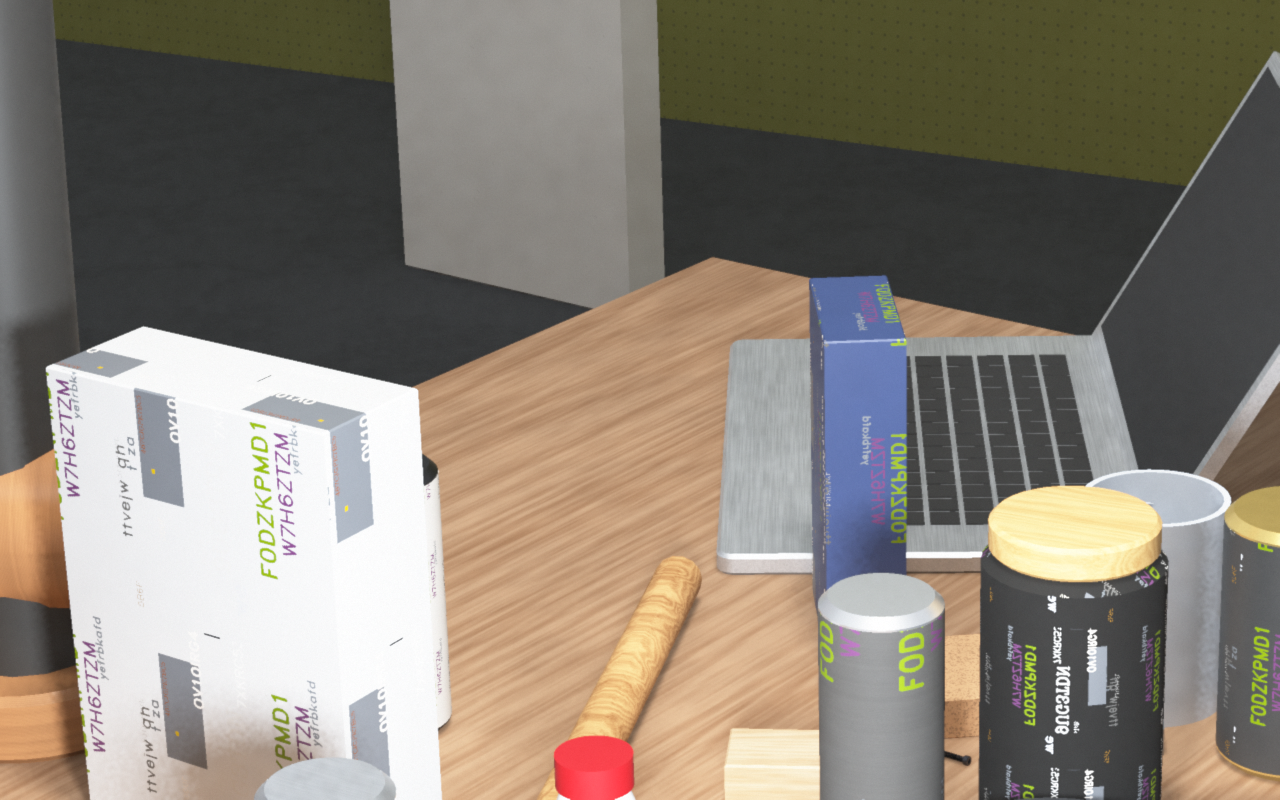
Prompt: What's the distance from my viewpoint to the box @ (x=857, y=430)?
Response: Roughly 151 cm from the viewpoint.

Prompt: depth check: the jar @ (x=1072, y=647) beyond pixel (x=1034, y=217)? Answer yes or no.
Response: No.

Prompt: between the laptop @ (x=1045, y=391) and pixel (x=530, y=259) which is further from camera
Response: Pixel (x=530, y=259) is farther.

